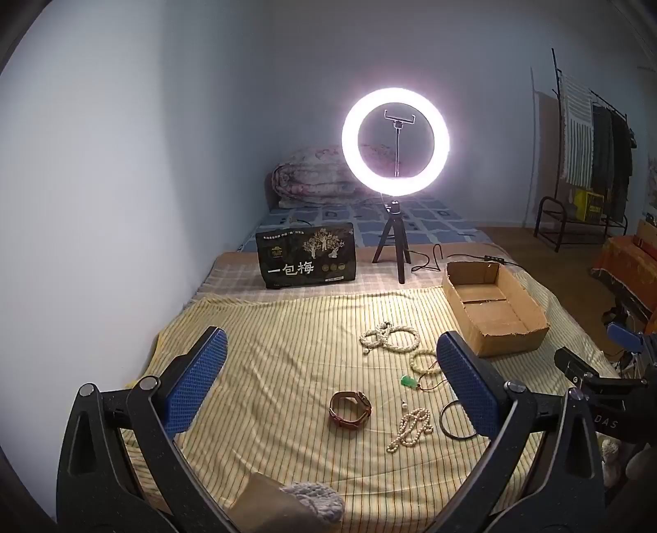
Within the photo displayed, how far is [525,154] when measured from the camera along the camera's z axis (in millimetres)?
1578

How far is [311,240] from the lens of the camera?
599 mm

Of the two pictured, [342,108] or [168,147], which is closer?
[168,147]

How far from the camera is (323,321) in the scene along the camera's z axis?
502 mm

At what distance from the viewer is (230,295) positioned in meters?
0.597

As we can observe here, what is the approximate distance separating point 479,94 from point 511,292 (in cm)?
181.2

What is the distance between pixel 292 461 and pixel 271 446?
37 millimetres

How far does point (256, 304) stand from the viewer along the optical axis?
0.558 metres

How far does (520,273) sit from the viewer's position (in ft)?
1.910

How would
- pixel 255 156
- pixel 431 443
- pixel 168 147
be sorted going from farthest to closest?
pixel 255 156 > pixel 168 147 > pixel 431 443

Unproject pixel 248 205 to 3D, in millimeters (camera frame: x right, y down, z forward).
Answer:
(-355, -236, 1060)

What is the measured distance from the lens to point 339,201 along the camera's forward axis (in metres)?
1.353

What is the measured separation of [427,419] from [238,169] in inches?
39.99

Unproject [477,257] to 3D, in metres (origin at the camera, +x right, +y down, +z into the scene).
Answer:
(0.473, -0.003, 0.711)

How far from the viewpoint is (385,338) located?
43.4cm

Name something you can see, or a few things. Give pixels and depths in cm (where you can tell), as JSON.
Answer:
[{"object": "pearl strand", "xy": [411, 429]}, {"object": "tripod", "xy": [400, 240], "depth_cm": 62.2}, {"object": "yellow striped cloth", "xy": [267, 353], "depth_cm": 42.3}, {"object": "brown leather bracelet", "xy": [350, 411]}]

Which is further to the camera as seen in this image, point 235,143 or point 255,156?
point 255,156

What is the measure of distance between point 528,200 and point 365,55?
73.74 inches
